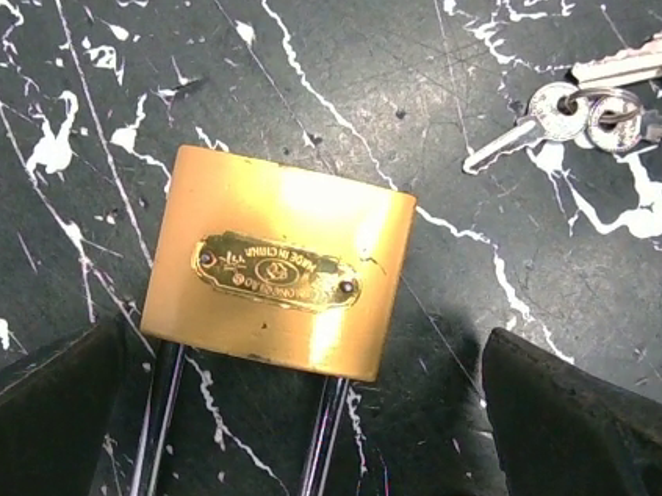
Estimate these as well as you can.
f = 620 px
If the camera swivels sideways, in which direction, left or right, is the thin silvery key at 551,119 lost before it is ever centred?
Answer: left
If y grows downward from the top of the photo, does the brass padlock at 279,258 have a bigger y than the thin silvery key at 551,119?
Answer: yes
Suppose someone mistakenly exchanged the positions of the thin silvery key at 551,119 and the brass padlock at 279,258. Would the brass padlock at 279,258 end up on the right or left of the thin silvery key at 551,119 from this camera's view?
Answer: right
